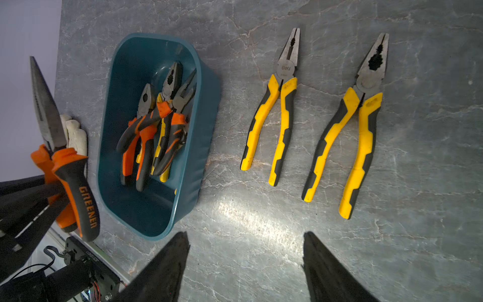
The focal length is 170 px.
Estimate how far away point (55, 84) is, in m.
0.441
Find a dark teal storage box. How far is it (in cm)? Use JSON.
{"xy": [150, 210], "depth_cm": 27.8}
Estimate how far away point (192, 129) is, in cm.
19.1
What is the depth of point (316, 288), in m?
0.080
